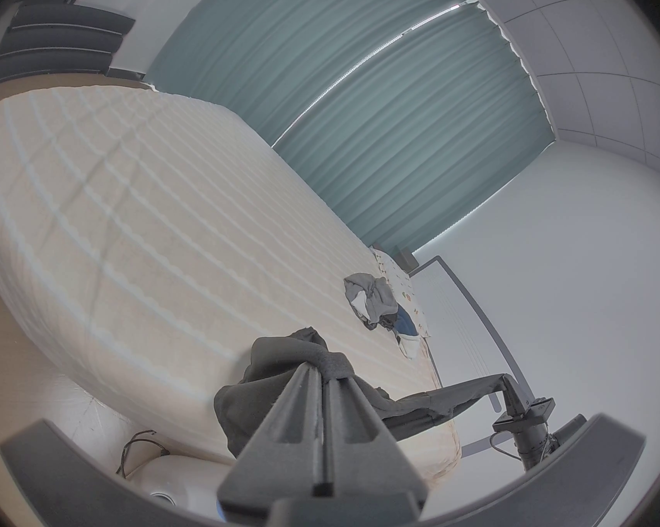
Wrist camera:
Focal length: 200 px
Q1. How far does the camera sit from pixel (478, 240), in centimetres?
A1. 149.0 cm.

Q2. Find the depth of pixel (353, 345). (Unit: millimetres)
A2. 578 mm.

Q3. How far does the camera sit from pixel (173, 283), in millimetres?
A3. 260 mm.

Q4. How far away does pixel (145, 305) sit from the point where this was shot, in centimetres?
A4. 20.7 cm.

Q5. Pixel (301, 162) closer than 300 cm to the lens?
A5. Yes.

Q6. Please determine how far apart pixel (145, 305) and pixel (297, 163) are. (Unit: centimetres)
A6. 167.6 cm.

